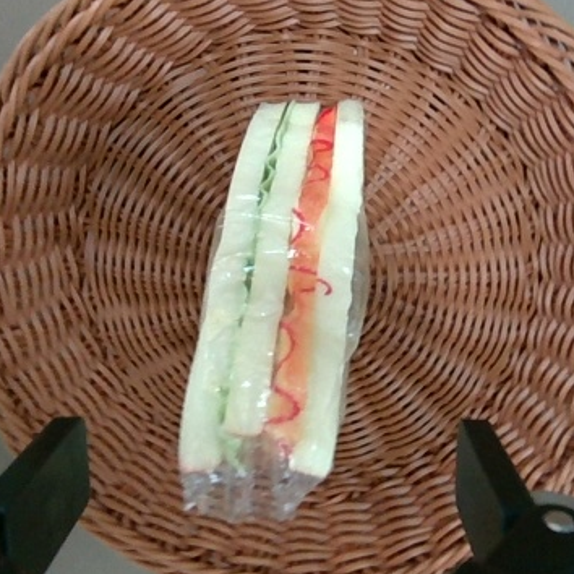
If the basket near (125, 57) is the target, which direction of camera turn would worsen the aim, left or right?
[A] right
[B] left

[A]

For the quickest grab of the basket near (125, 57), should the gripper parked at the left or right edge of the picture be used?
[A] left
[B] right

[A]

